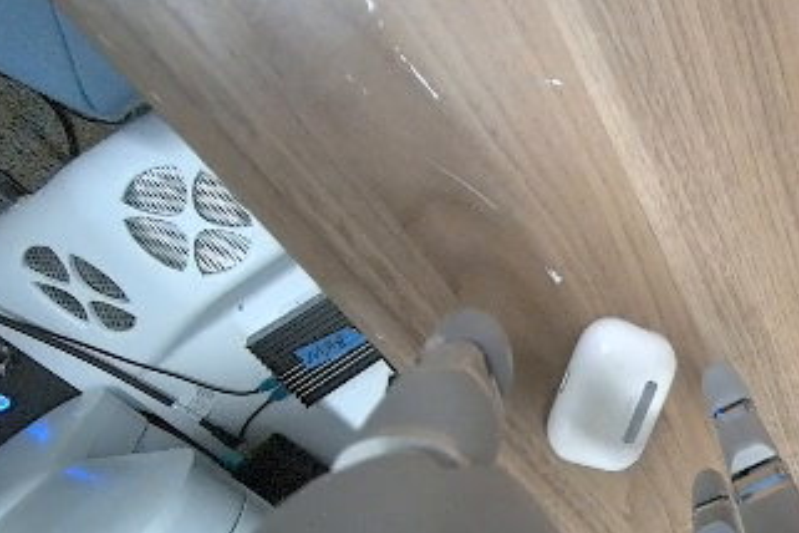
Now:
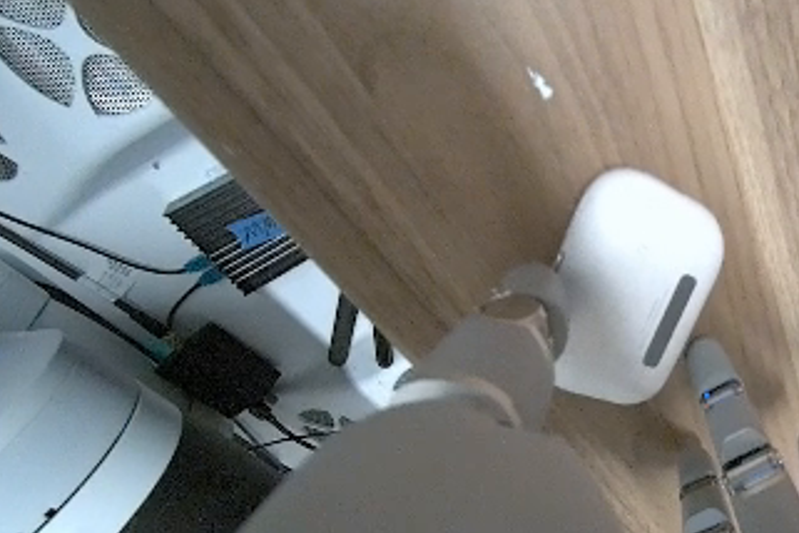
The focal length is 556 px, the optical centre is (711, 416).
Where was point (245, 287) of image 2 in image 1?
[307, 401]
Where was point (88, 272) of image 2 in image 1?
[180, 399]
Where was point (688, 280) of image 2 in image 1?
[651, 384]
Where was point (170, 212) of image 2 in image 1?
[250, 344]
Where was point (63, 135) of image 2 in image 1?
[174, 292]
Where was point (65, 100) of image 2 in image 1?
[180, 266]
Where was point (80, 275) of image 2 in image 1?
[174, 401]
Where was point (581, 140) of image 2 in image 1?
[580, 302]
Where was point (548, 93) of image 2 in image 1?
[559, 279]
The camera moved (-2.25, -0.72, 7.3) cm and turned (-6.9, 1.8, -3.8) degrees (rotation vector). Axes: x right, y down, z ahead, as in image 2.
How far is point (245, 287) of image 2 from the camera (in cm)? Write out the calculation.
Match in image 1: (307, 401)
Lens distortion: small, but non-square pixels can throw off triangulation
Estimated depth ~ 57.4 cm
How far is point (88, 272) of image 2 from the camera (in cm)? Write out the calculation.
Match in image 1: (180, 399)
Lens distortion: small, but non-square pixels can throw off triangulation
Estimated depth ~ 53.5 cm
